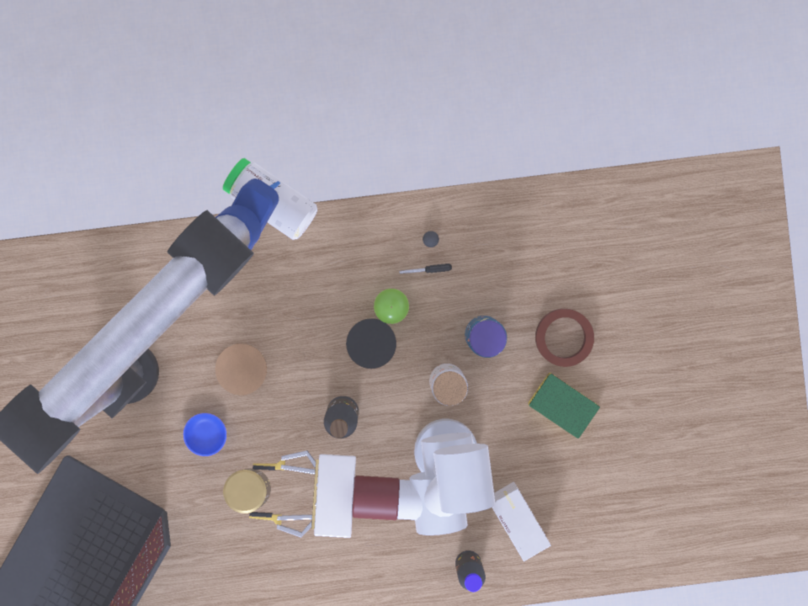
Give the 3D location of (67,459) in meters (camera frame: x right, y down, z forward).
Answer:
(-0.625, 0.292, 2.522)

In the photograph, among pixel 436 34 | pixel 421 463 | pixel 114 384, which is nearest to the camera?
pixel 114 384

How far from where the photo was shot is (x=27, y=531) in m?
2.527

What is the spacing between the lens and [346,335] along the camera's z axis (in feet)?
8.300

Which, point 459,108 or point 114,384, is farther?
point 459,108

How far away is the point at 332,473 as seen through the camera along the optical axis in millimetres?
2370

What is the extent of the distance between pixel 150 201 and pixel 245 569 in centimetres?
121.7

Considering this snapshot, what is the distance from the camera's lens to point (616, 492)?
2552 millimetres

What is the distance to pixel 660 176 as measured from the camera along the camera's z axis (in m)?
2.524

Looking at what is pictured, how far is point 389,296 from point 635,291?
46.2cm

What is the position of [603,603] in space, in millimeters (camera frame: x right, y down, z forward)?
(516, 777, 3504)

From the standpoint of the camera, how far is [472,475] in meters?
2.187

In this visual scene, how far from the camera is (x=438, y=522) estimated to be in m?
2.341

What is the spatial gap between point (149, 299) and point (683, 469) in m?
1.118

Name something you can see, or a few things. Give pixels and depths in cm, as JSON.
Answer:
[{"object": "jar", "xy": [448, 385], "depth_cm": 239.6}, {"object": "coaster", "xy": [371, 343], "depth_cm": 252.7}]

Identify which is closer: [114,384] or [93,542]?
[114,384]

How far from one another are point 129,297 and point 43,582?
55.7 centimetres

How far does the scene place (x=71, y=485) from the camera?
8.281 feet
